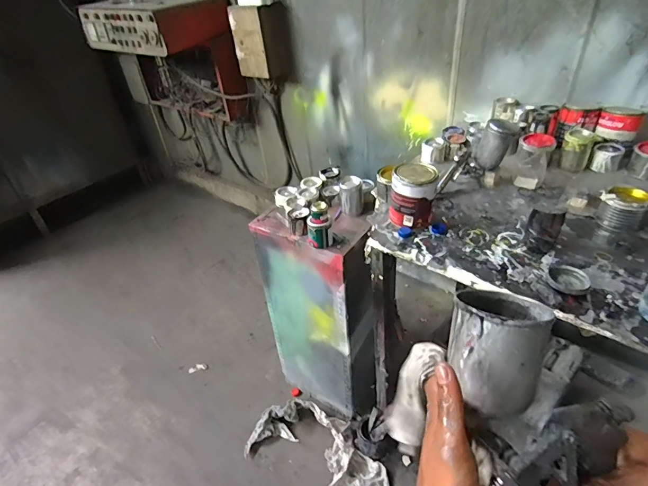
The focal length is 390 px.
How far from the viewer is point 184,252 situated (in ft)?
8.611

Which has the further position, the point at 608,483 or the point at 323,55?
the point at 323,55

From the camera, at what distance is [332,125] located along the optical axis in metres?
1.995

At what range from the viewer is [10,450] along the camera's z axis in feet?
5.255

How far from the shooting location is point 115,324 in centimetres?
215.2

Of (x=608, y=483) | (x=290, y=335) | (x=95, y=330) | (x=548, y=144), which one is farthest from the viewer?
(x=95, y=330)

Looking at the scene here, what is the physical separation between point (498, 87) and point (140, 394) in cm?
198.0

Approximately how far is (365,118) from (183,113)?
1295 millimetres

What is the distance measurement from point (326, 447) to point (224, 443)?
0.417m

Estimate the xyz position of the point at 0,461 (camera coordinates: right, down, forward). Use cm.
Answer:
(-131.4, 88.8, 157.0)

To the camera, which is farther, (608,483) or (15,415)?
(15,415)

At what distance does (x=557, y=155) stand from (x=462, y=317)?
3.937 ft

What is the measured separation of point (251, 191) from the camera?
2.812m

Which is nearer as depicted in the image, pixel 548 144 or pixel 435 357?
pixel 435 357

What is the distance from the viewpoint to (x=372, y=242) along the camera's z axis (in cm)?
95.3

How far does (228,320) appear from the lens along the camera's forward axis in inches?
82.59

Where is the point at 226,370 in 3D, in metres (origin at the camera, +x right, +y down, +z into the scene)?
(-0.464, 0.611, 1.846)

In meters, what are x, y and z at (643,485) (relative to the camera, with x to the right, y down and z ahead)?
(0.258, 0.195, 0.312)

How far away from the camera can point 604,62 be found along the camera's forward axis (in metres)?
1.174

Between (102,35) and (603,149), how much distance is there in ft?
7.580

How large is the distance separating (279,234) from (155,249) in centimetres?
181.5

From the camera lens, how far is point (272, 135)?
227.3 centimetres

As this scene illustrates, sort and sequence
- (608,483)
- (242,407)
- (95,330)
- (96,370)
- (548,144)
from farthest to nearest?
1. (95,330)
2. (96,370)
3. (242,407)
4. (548,144)
5. (608,483)
